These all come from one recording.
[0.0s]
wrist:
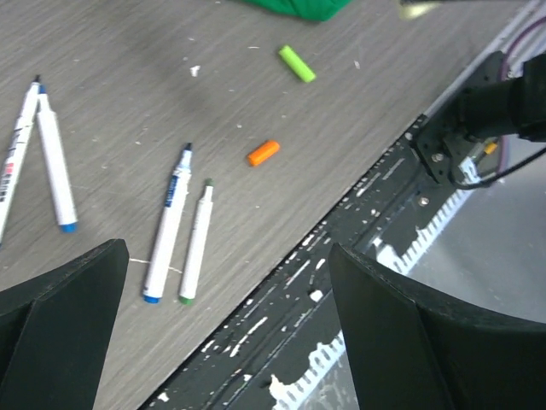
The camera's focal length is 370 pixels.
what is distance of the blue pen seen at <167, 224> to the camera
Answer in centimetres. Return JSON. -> {"estimate_cm": 31.0}
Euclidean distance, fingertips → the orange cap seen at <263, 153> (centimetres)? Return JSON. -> {"estimate_cm": 20.9}
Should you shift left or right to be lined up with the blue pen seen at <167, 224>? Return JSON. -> {"estimate": "left"}
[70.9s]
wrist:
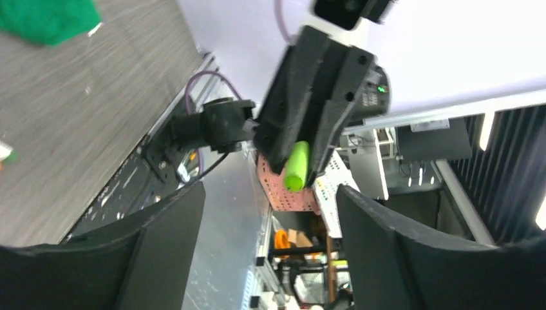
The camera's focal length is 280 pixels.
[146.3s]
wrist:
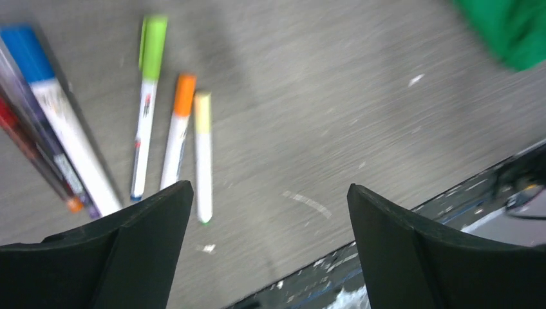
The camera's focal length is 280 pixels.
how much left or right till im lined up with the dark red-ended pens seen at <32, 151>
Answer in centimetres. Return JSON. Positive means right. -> {"right_cm": -15.9}
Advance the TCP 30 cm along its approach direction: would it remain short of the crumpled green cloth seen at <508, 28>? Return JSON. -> {"estimate": false}
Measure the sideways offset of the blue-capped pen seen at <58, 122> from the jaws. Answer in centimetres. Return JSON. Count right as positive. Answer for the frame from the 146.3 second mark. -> {"right_cm": -13.5}
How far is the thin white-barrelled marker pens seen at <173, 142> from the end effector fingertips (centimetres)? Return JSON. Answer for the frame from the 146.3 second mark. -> {"estimate_cm": 10.5}
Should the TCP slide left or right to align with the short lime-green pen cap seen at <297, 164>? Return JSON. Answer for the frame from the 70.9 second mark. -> {"estimate": "right"}
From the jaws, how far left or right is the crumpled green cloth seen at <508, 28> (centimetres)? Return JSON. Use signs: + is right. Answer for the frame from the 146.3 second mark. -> {"right_cm": 24.9}
